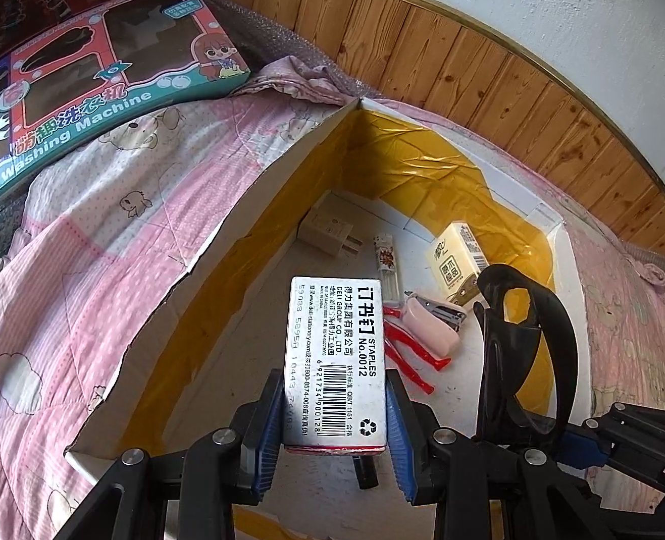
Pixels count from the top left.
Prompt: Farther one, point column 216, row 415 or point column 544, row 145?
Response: point column 544, row 145

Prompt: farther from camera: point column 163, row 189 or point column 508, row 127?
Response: point column 508, row 127

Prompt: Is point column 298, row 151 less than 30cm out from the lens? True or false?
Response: True.

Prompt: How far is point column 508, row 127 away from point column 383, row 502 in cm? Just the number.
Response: 62.7

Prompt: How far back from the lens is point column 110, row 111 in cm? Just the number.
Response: 25.2

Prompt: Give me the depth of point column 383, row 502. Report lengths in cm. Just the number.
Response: 17.6

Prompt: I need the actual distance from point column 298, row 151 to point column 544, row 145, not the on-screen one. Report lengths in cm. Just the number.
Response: 56.7

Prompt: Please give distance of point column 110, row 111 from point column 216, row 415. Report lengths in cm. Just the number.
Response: 34.0

